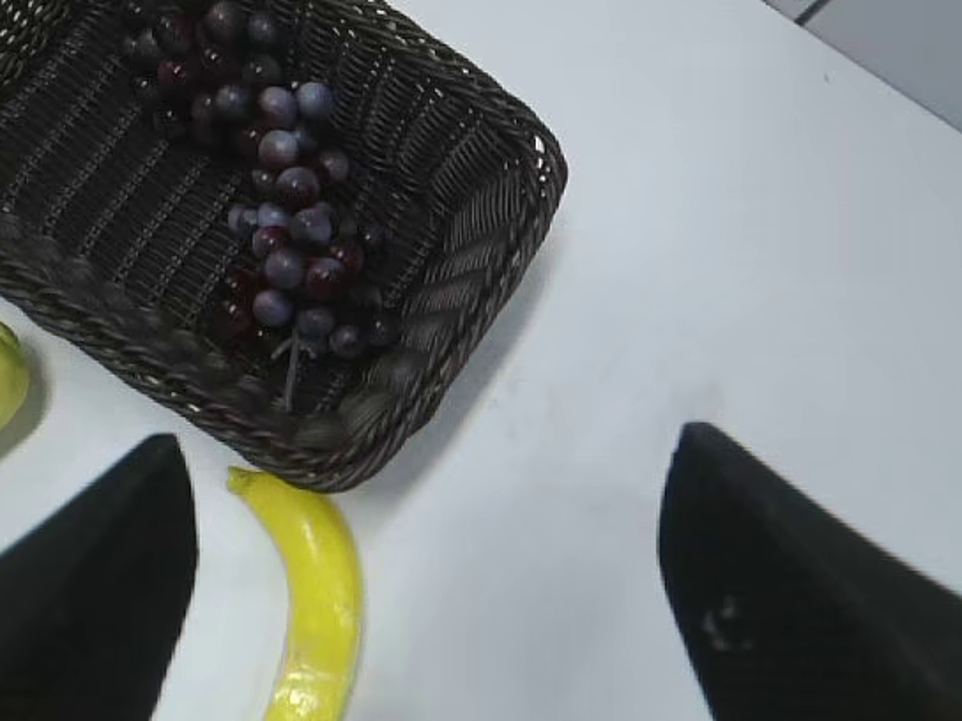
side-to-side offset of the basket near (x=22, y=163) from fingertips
Left 20.2 centimetres.

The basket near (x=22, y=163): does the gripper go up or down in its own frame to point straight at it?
Down.

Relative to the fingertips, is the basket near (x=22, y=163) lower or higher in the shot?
Higher.

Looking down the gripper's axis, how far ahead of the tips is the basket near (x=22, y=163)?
Roughly 34.0 centimetres.

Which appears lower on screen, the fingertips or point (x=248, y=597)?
Point (x=248, y=597).

